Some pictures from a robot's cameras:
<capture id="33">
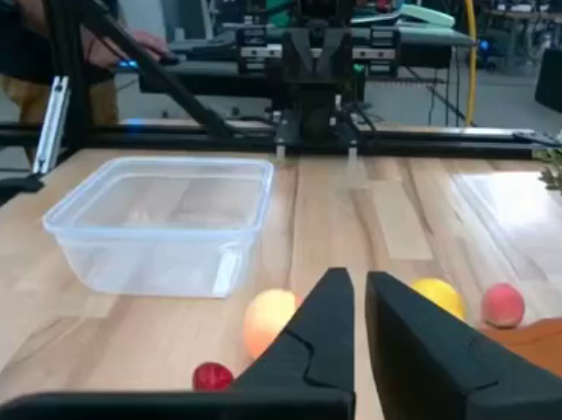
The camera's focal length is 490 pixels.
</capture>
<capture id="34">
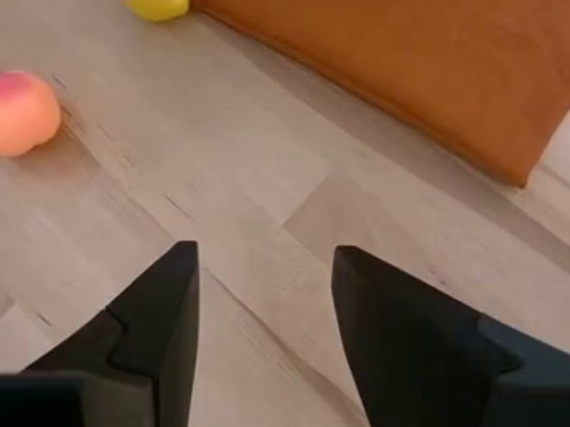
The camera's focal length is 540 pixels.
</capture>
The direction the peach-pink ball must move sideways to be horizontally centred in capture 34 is right.
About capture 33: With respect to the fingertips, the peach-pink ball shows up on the right side of the frame.
